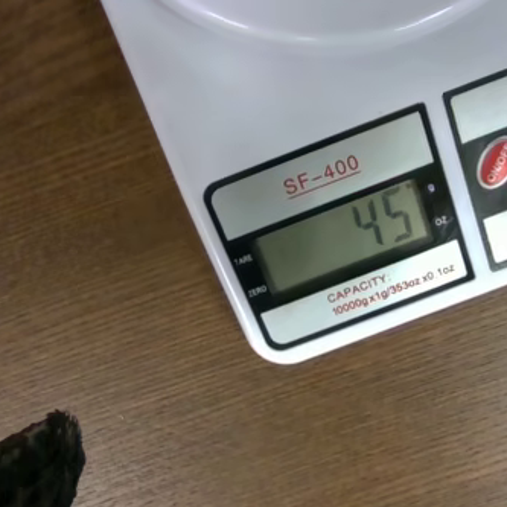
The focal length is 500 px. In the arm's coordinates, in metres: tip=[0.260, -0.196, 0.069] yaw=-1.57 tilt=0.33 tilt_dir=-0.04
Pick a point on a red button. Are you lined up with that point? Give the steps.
Red button: at (501, 153)
Spot straight below the gripper: (316, 355)
Error right in the picture ~ 0.055 m
Error up in the picture ~ 0.063 m
Picture right, in the arm's axes = (cos(yaw), sin(yaw)) = (cos(-1.57), sin(-1.57)) = (0.001, -1.000)
Picture up, in the arm's axes = (-sin(yaw), cos(yaw)) = (1.000, 0.001)
Move = error right * picture right + error up * picture up = 0.055 * (0.001, -1.000) + 0.063 * (1.000, 0.001) = (0.063, -0.055) m
Target = tip + move = (0.260, -0.196) + (0.063, -0.055) = (0.323, -0.251) m
Length of the move = sqrt(0.063**2 + (-0.055)**2) = 0.084 m
Lined up (within 0.02 m)? 0.084 >= 0.02, so no
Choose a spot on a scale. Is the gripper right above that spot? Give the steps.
Scale: at (420, 145)
Spot straight below the gripper: (316, 355)
Error right in the picture ~ 0.030 m
Error up in the picture ~ 0.065 m
Picture right, in the arm's axes = (cos(yaw), sin(yaw)) = (cos(-1.57), sin(-1.57)) = (0.001, -1.000)
Picture up, in the arm's axes = (-sin(yaw), cos(yaw)) = (1.000, 0.001)
Move = error right * picture right + error up * picture up = 0.030 * (0.001, -1.000) + 0.065 * (1.000, 0.001) = (0.065, -0.030) m
Target = tip + move = (0.260, -0.196) + (0.065, -0.030) = (0.325, -0.226) m
Length of the move = sqrt(0.065**2 + (-0.030)**2) = 0.072 m
Lined up (within 0.02 m)? 0.072 >= 0.02, so no
